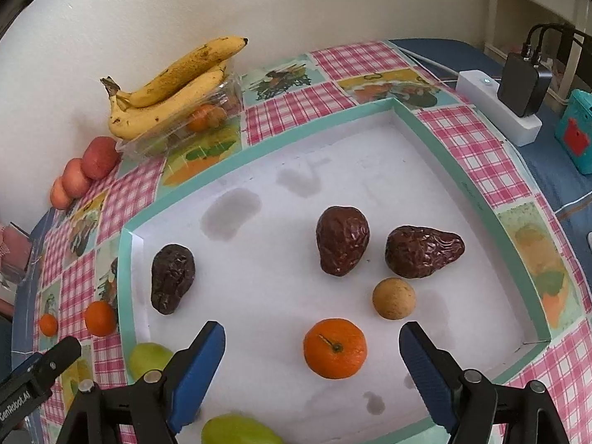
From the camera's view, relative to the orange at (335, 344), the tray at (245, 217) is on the left.
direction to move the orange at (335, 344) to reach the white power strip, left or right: right
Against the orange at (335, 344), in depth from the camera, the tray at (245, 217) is farther.
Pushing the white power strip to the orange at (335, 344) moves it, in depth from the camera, closer
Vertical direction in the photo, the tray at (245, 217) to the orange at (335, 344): down.
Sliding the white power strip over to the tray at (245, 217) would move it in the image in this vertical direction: down.
